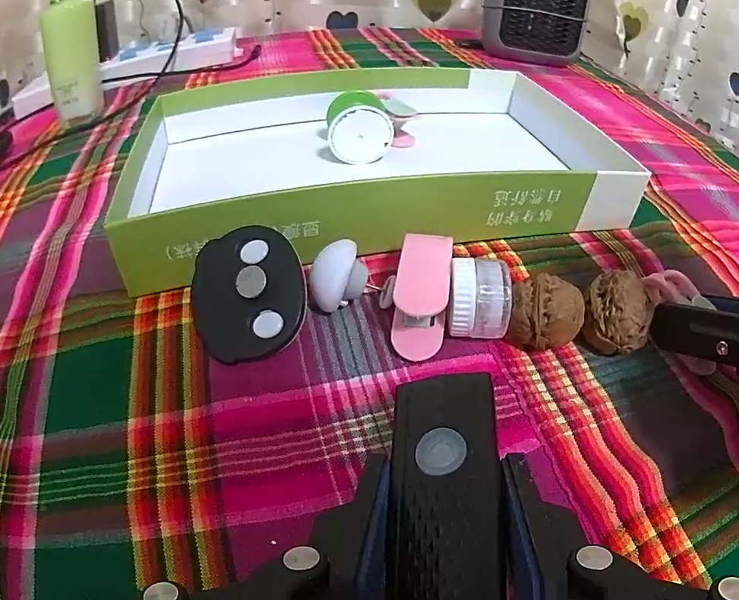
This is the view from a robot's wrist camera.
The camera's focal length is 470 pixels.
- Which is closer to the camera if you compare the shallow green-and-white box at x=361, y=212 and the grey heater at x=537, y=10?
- the shallow green-and-white box
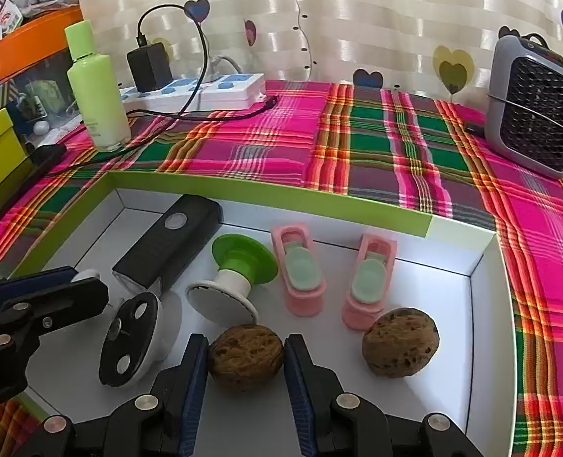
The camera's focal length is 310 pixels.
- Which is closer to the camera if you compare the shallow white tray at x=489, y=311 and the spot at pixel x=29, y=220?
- the shallow white tray at x=489, y=311
